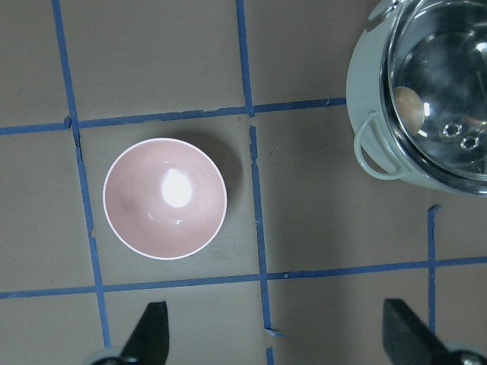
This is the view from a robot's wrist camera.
Input: Forward gap along the gripper's axis between gripper tips and the bowl located at (x=164, y=192)? Reply in plain English.
Output: 32.7 cm more.
Input: How far vertically does the bowl located at (x=164, y=192) sit from the gripper's forward line, in the gripper's own frame? Reply in plain English.
Output: Approximately 0.9 cm up.
Input: Do I correct left or right to get aligned with the bowl located at (x=164, y=192)? Reply in plain English.
Output: Pretty sure it's left.
